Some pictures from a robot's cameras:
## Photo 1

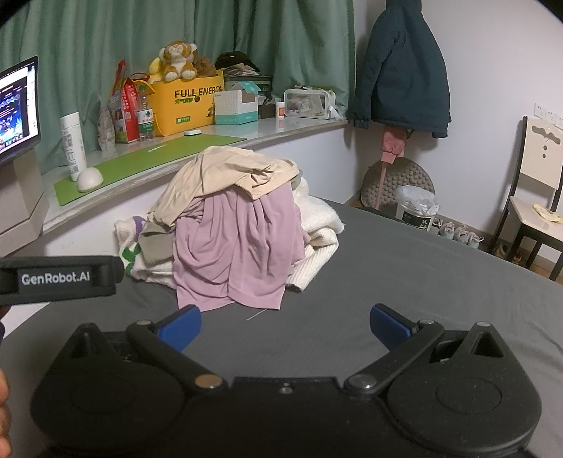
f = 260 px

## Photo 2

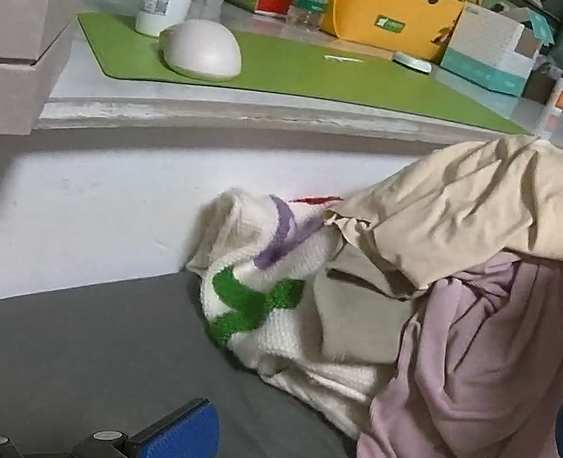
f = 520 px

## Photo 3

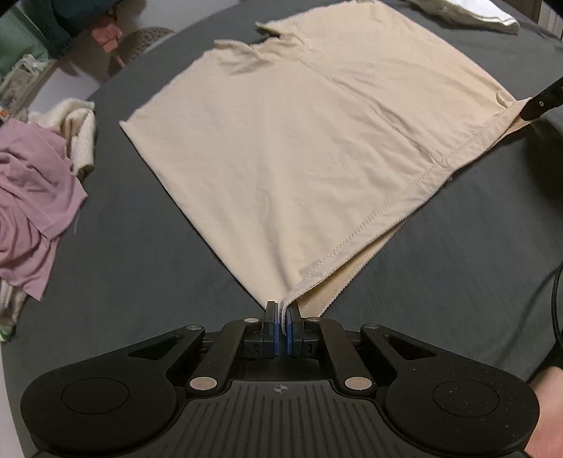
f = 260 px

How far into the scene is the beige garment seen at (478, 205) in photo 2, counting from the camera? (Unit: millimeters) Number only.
316
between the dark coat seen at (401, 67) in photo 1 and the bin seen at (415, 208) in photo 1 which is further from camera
bin
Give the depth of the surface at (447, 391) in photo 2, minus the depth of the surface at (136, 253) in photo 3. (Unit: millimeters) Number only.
64
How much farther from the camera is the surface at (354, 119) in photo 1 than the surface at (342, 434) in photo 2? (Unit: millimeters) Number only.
841
